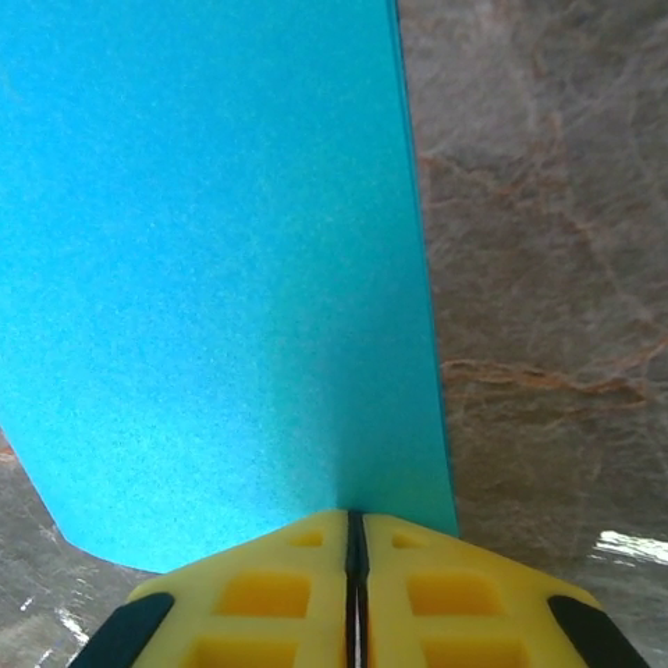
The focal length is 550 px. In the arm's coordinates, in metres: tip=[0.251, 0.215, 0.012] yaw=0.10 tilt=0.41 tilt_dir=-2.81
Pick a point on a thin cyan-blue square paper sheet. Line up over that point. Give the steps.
Thin cyan-blue square paper sheet: at (169, 267)
Spot straight below the gripper: (364, 534)
Offset right in the picture ~ -0.029 m
Offset up in the picture ~ 0.046 m
Picture right, in the arm's axes = (cos(yaw), sin(yaw)) = (cos(0.10), sin(0.10)) = (0.995, 0.100)
Picture up, in the arm's axes = (-sin(yaw), cos(yaw)) = (-0.100, 0.995)
Move = offset right * picture right + offset up * picture up = -0.029 * (0.995, 0.100) + 0.046 * (-0.100, 0.995) = (-0.033, 0.043) m
Target = tip + move = (0.251, 0.215) + (-0.033, 0.043) = (0.218, 0.258) m
Distance to move = sqrt((-0.033)**2 + 0.043**2) = 0.054 m
Lined up to begin with (within 0.02 m)? 0.054 >= 0.02, so no
